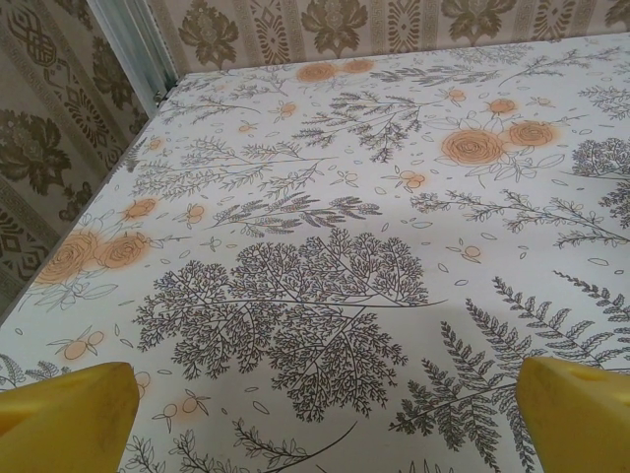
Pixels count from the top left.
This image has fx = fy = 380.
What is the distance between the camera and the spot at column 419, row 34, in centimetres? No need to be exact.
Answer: 40 cm.
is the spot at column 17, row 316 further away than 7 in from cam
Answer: Yes.
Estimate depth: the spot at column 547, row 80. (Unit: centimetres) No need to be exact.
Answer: 30 cm.
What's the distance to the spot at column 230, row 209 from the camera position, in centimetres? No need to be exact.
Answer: 26 cm.
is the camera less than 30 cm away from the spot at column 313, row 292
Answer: Yes.
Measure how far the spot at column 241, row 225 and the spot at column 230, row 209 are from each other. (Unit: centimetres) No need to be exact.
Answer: 2 cm.
